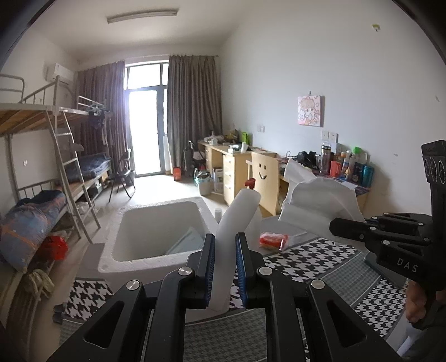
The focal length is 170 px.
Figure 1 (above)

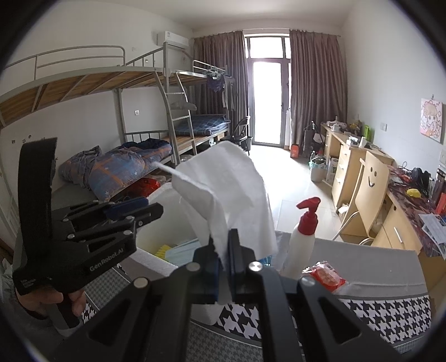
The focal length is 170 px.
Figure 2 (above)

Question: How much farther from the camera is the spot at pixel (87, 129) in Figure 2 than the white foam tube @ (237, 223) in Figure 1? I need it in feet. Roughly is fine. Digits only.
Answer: 5

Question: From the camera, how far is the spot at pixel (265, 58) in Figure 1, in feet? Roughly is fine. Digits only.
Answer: 5

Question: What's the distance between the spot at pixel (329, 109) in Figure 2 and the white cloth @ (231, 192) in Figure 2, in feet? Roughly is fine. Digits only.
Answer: 11

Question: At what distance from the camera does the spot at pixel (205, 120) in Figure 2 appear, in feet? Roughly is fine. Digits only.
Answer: 10

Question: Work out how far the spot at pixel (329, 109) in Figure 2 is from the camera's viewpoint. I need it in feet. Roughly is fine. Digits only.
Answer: 8

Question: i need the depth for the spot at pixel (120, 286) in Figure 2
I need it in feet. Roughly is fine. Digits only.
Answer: 1

